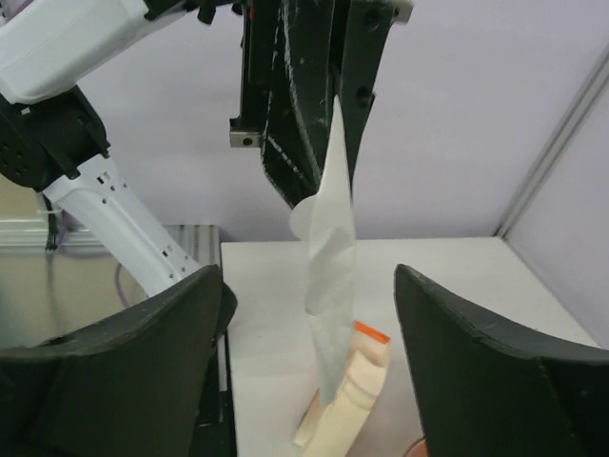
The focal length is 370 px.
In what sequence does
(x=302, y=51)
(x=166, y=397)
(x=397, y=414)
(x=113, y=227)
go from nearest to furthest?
(x=166, y=397) → (x=302, y=51) → (x=113, y=227) → (x=397, y=414)

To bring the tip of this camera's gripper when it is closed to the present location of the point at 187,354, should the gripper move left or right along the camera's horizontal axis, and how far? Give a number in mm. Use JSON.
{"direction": "left", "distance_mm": 35}

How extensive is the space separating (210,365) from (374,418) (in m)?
0.248

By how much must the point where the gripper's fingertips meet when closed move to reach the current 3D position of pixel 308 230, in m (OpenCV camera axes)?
(0.001, -0.017, 0.026)

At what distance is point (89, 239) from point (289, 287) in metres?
0.388

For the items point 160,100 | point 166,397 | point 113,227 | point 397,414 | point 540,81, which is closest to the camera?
point 166,397

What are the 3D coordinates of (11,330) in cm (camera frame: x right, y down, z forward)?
(-43.0, 14.5, 53.4)

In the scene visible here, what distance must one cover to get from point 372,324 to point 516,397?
24.38 inches

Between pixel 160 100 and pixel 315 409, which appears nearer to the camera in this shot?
pixel 315 409

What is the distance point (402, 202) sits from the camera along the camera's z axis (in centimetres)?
85.8

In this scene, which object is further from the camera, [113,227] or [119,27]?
[113,227]

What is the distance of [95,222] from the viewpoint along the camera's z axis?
39.6 centimetres

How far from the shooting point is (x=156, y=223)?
439 millimetres

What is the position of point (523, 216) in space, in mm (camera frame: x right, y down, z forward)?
(539, -35, 924)

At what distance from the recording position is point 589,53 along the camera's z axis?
28.30 inches

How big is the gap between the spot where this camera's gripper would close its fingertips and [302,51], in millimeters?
97

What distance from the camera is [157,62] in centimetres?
57.2

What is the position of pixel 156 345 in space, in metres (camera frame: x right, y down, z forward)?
(-0.036, 0.027, 0.089)

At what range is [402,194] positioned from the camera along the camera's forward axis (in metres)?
0.843

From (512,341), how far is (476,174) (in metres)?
0.867

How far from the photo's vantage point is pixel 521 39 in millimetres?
672

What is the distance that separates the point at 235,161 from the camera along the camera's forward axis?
27.79 inches

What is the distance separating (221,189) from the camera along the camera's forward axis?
73.9cm

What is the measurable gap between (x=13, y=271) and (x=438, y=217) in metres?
0.870

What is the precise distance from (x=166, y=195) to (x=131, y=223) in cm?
32.9

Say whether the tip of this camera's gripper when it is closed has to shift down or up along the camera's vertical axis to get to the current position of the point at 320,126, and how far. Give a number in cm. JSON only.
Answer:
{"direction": "up", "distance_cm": 6.6}

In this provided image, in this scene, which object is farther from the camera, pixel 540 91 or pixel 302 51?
pixel 540 91
